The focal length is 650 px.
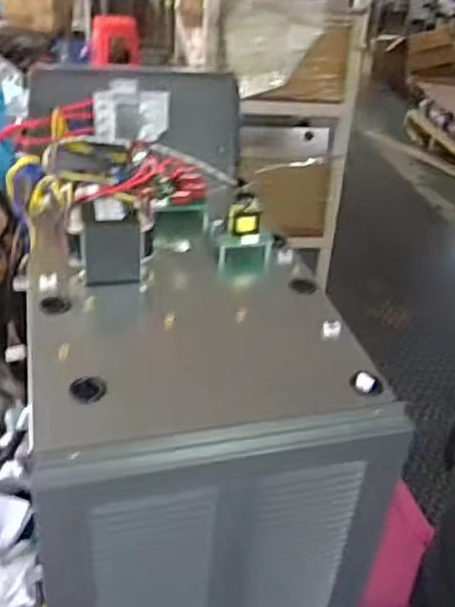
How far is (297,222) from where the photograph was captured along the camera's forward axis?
245.6 centimetres

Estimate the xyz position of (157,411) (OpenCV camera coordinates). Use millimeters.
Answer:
(-73, 114, 699)

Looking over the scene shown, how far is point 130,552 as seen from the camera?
0.524m

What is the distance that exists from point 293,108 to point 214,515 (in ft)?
7.621

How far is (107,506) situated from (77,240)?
283 millimetres

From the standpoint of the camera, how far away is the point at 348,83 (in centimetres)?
213.5

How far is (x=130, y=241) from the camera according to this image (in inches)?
26.63

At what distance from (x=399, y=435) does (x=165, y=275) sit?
0.324 metres

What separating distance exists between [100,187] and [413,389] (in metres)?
2.290

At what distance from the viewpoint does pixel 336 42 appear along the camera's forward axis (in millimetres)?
2323

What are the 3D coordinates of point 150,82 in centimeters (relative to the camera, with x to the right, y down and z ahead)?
(-10.6, -30.6, 89.7)

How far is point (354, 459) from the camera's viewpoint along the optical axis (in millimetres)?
540

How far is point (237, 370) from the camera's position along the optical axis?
68.9cm

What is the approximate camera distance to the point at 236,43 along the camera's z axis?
2.053 metres

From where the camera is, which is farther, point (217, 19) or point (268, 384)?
point (217, 19)

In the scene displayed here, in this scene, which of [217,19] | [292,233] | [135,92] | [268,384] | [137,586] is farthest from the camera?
[292,233]

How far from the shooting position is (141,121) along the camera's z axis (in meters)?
0.854

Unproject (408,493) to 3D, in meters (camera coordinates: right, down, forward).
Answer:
(0.454, 0.474, 1.636)

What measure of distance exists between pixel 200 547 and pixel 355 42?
6.106 feet

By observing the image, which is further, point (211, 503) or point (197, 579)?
point (197, 579)

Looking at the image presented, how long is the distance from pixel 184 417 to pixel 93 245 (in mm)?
204

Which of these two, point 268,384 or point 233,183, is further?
point 233,183

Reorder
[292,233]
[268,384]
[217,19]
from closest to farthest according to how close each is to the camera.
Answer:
[268,384] → [217,19] → [292,233]
